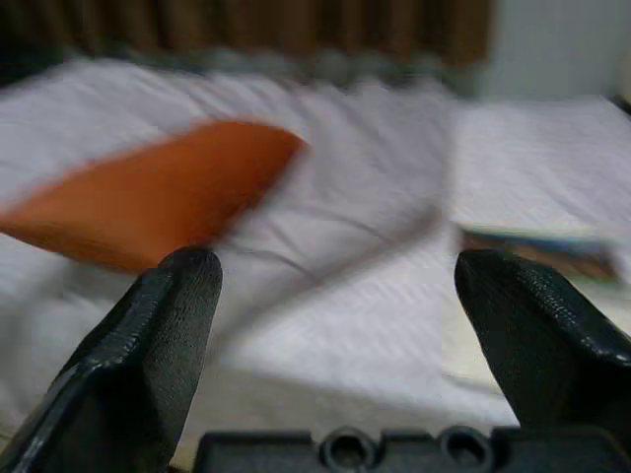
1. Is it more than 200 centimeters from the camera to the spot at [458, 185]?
No.
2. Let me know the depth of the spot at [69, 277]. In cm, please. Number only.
49.7
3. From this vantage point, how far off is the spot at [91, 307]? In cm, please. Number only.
45.8
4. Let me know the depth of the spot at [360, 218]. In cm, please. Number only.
55.0
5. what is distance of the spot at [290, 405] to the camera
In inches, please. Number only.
17.9
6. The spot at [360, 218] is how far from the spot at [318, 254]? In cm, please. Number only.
9.1
